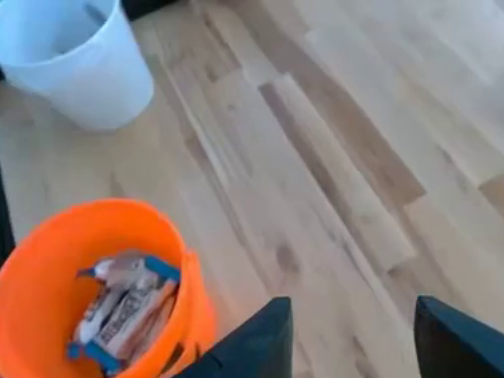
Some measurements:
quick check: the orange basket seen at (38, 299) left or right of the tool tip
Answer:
Left.
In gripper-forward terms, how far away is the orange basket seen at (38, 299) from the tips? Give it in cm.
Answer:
20.0 centimetres.
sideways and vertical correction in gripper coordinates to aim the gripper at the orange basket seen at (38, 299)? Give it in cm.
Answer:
Left by 22.9 centimetres; down by 10.5 centimetres.
